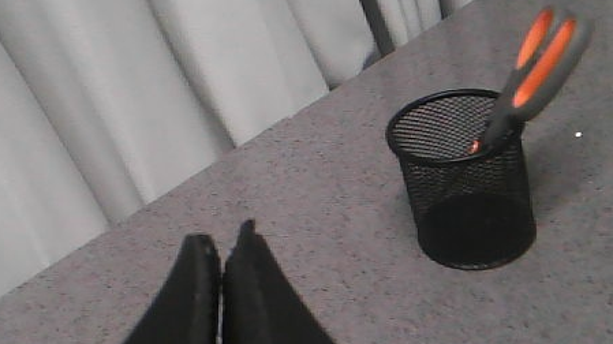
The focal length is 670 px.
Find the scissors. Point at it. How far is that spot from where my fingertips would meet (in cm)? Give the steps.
Where the fingertips would meet: at (221, 283), depth: about 11.6 cm
Scissors: at (557, 37), depth: about 40.1 cm
Forward = object depth - fingertip depth = 40.1 - 11.6 = 28.5 cm
Right of the fingertips: about 19.8 cm
Down from the fingertips: about -6.5 cm
Straight-line distance = sqrt(forward^2 + right^2 + down^2) = sqrt(28.5^2 + 19.8^2 + (-6.5)^2) = 35.3 cm
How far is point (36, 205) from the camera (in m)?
0.59
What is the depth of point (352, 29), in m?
0.79
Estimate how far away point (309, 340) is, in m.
0.08
